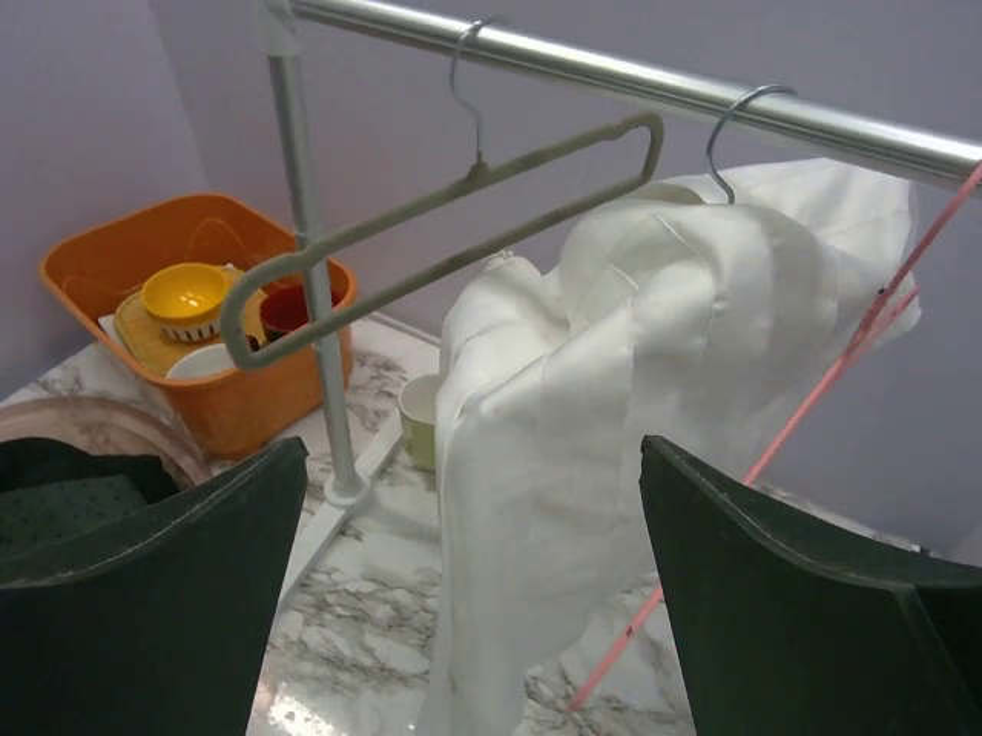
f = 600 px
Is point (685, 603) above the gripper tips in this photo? no
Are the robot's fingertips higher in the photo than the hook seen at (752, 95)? no
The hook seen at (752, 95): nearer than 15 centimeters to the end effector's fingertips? no
